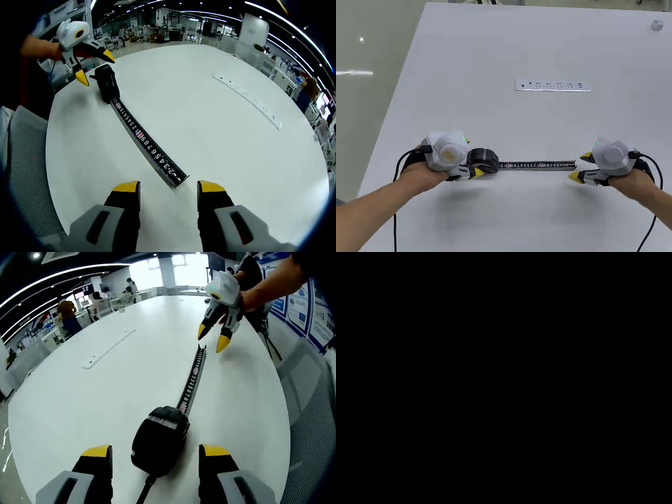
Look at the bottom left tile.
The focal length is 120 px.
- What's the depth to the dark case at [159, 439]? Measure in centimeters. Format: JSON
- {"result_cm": 10.6}
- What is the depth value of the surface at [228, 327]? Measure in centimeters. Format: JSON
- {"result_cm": 26.1}
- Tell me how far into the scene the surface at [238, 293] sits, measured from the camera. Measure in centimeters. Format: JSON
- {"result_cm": 20.0}
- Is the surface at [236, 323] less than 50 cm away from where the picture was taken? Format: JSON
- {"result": true}
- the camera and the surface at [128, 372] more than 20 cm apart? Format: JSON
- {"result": true}
